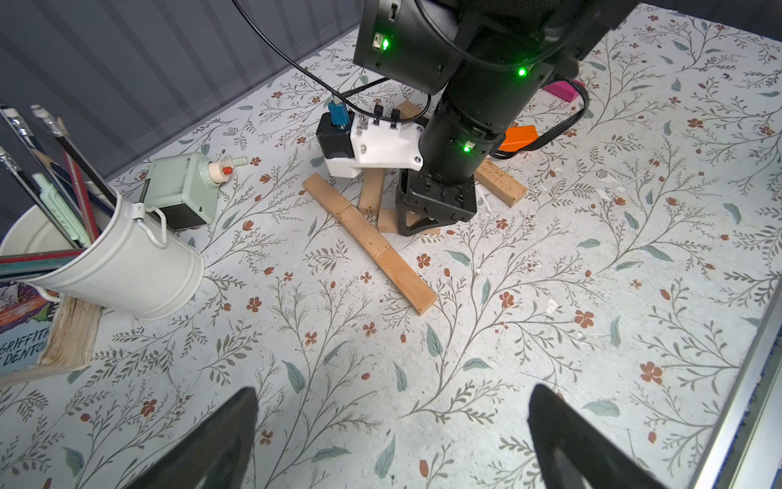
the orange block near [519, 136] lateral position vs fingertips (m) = 0.172 to the right
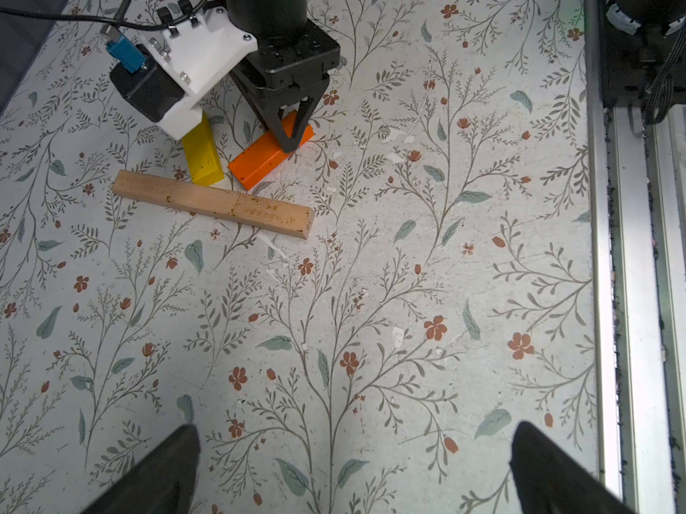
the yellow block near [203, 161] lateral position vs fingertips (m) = 0.152 to the left
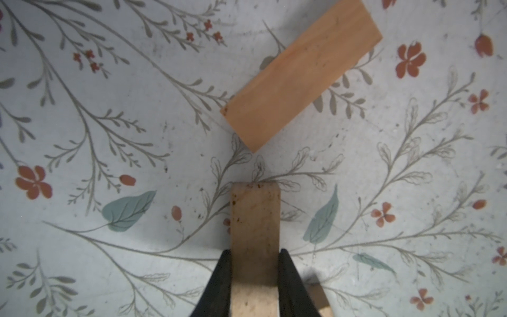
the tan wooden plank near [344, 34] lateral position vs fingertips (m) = 0.039 to the right
